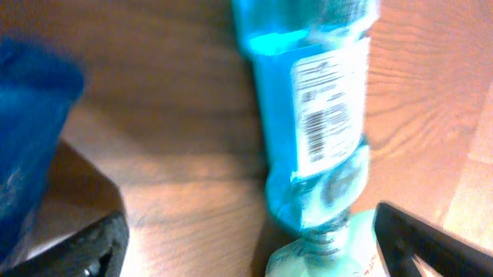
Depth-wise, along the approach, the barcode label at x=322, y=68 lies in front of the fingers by 0.035 m.
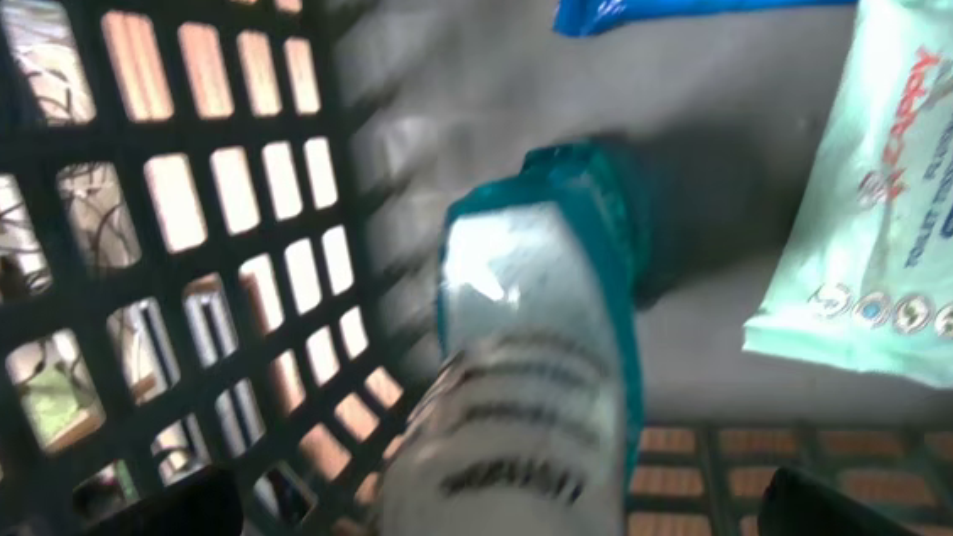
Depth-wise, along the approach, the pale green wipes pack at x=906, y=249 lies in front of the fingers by 0.099 m.
